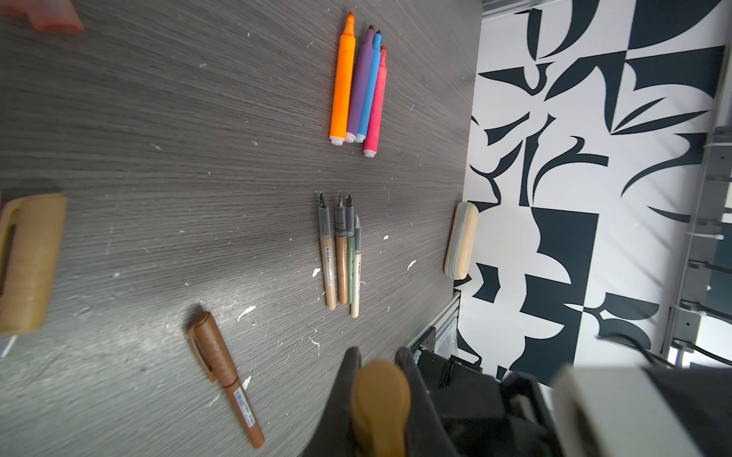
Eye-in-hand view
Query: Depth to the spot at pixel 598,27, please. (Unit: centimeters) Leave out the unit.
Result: 56.1
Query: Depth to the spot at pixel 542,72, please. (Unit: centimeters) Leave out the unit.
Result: 62.3
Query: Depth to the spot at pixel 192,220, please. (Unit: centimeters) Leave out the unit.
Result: 17.0
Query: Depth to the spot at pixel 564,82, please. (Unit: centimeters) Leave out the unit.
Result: 60.1
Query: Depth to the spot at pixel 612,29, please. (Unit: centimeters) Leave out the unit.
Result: 54.9
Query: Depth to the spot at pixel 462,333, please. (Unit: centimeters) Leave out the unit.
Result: 77.7
